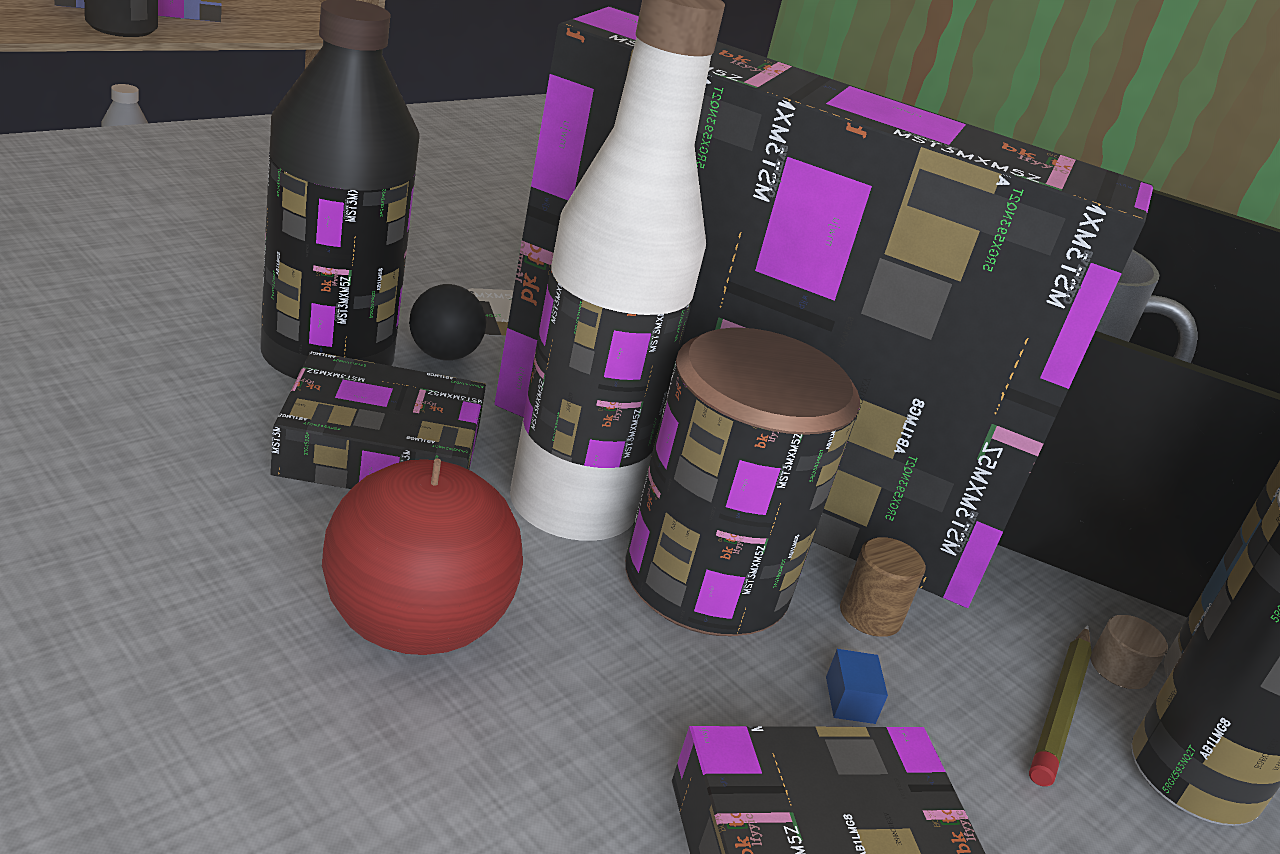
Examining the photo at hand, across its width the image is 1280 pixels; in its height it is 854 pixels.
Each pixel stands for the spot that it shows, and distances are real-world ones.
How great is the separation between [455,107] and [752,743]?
2.248ft

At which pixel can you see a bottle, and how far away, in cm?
[338,199], 55.5 cm

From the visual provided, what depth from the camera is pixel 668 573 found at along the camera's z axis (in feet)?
1.636

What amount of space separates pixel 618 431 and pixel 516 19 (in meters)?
3.170

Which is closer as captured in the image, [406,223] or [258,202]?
[406,223]

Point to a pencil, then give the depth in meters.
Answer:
[1061, 711], 0.502 meters

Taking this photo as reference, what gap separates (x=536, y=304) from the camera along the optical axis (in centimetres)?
58.7

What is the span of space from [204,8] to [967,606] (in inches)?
50.68

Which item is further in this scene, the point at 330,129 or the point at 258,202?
the point at 258,202

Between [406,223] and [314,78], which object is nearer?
[314,78]

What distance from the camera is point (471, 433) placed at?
0.550 meters

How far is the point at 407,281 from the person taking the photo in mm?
716

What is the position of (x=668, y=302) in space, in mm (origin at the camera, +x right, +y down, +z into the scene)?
(11, -49, 489)

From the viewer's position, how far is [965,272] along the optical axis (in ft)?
1.627

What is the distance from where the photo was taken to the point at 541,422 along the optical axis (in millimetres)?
524

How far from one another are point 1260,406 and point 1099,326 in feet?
0.510

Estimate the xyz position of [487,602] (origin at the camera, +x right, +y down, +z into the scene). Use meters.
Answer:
(-0.055, 0.063, 0.441)

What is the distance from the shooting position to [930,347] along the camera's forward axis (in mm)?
516

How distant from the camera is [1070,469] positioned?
22.86 inches
